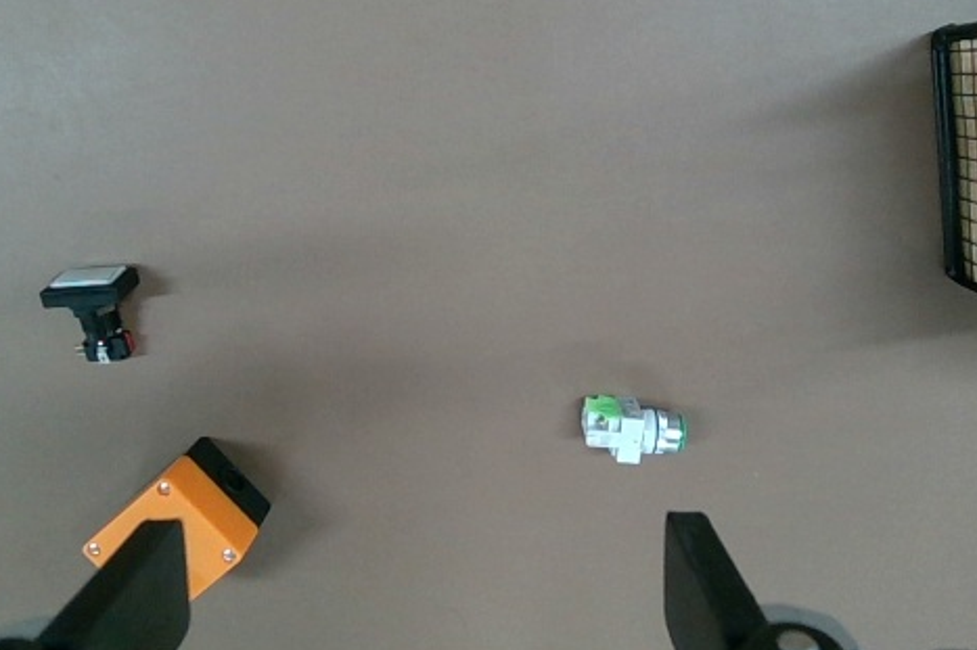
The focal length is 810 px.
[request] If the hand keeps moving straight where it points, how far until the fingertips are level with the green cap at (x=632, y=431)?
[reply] approximately 331 millimeters
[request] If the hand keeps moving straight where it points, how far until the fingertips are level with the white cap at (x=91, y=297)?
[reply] approximately 342 millimeters
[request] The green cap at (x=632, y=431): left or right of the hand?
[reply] right
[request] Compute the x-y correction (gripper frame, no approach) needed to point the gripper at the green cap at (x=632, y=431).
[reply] 103 millimeters to the right, 93 millimeters down
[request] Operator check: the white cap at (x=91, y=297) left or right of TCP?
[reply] left
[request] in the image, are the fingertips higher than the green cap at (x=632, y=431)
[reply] no
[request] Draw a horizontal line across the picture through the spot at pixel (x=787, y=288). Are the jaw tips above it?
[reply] no
